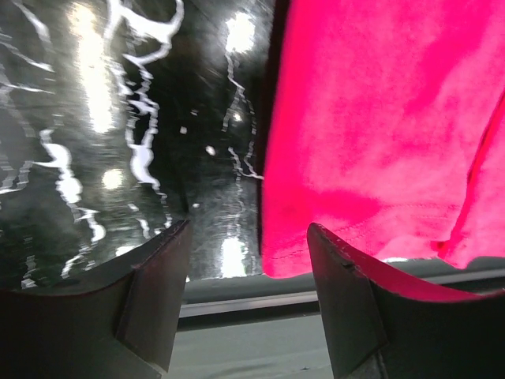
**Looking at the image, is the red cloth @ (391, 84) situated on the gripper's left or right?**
Right.

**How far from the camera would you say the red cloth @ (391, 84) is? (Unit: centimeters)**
13.7 centimeters.

